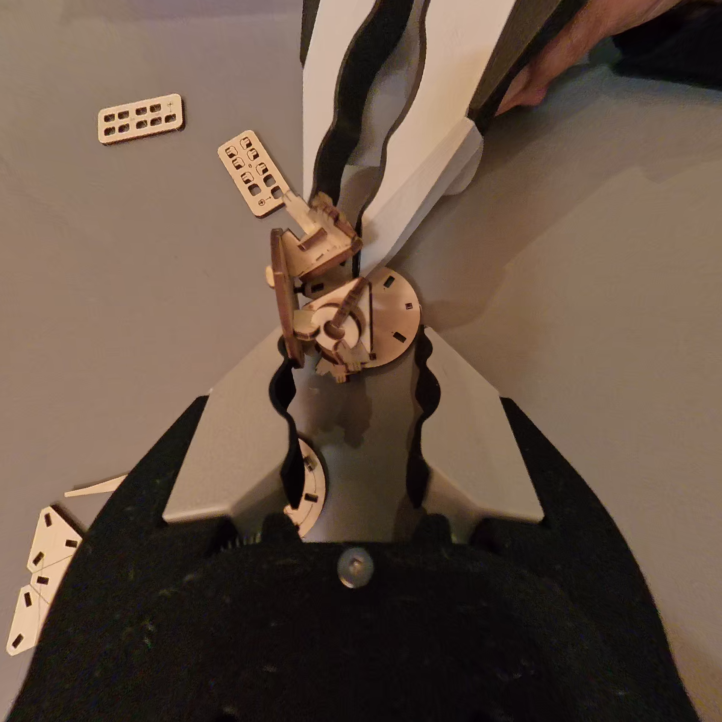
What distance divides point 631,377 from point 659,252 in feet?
0.216

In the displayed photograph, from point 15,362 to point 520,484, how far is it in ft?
0.820

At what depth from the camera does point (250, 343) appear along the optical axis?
0.160 meters

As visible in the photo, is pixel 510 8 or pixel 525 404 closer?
pixel 510 8

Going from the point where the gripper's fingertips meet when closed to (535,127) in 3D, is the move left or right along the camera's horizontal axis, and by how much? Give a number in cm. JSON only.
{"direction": "right", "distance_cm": 9.7}

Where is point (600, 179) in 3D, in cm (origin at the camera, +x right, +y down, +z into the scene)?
(12.6, -9.5, 16.0)

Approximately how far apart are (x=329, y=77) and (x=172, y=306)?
13.1cm

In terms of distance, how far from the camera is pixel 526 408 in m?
0.144

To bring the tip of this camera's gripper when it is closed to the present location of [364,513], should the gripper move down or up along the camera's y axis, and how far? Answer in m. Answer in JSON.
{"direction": "down", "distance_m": 0.086}

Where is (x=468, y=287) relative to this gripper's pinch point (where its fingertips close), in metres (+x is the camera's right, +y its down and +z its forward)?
(0.055, -0.023, 0.003)

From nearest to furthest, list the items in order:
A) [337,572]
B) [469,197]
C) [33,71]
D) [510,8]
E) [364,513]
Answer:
[337,572]
[510,8]
[364,513]
[469,197]
[33,71]

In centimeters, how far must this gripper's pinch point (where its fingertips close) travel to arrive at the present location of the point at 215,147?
14.7

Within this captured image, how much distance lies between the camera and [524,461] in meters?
0.073

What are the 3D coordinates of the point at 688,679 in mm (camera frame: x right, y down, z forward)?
(130, 127, 120)

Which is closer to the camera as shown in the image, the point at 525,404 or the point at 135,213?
the point at 525,404

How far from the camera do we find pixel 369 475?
0.144 metres

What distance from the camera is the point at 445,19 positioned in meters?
0.086

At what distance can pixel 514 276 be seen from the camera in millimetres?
155

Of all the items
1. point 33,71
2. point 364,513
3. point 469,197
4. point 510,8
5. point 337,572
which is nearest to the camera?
point 337,572

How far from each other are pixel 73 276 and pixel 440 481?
22.5 cm

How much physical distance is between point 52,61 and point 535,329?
13.84 inches

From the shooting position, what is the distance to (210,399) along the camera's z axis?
0.298 feet

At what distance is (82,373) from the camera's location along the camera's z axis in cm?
16.4

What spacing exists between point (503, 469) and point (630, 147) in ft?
0.653

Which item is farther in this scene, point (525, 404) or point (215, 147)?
point (215, 147)

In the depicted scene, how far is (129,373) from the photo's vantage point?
162mm

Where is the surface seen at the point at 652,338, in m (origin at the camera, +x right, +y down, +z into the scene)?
(0.139, -0.011, 0.144)
